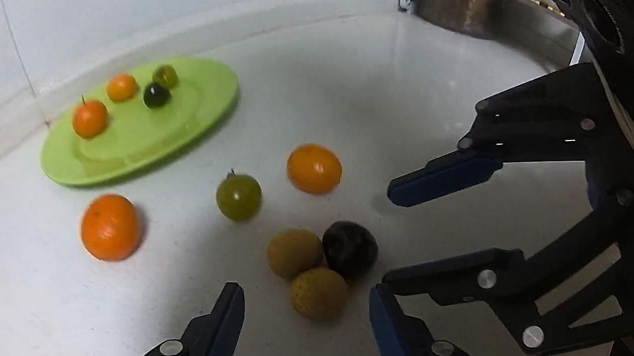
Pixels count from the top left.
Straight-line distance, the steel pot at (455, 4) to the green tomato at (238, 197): 577 mm.
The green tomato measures 27 mm across.
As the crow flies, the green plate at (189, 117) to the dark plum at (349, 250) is 197 mm.
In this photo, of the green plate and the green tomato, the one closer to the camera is the green tomato.
